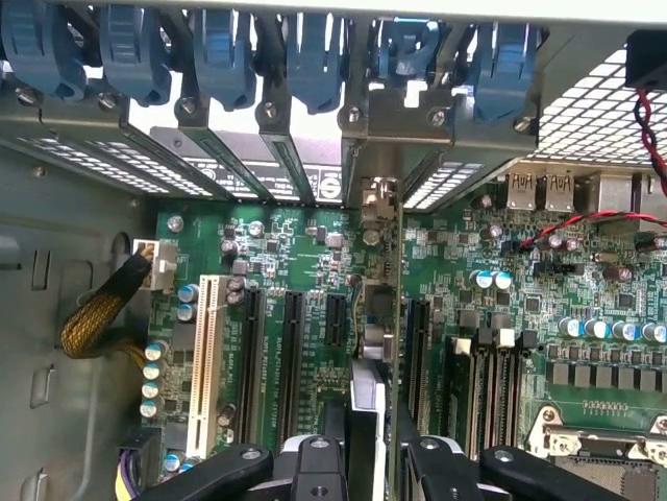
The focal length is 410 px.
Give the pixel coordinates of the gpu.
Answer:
(372, 389)

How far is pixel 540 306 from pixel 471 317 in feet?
0.117

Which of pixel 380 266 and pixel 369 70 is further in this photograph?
pixel 380 266

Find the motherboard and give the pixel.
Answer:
(303, 252)

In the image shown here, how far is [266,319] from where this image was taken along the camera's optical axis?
20.7cm

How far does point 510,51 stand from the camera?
8.3 cm

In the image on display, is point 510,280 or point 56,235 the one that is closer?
point 56,235

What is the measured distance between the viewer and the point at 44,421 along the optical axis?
0.492 feet

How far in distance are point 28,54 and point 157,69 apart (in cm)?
2.6

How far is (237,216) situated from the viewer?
210 mm

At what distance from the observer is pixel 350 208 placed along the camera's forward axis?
0.681 ft

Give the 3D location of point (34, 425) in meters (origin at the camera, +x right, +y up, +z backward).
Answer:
(-0.107, -0.061, -0.146)

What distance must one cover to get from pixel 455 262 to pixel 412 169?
0.310ft

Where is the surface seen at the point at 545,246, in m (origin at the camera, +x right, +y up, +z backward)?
(0.105, 0.004, -0.201)

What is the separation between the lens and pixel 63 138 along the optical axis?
112mm

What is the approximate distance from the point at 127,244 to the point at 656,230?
24.2cm

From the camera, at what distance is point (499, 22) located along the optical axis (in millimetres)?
60

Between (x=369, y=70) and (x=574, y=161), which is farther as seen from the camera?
(x=574, y=161)

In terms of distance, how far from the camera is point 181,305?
203 mm
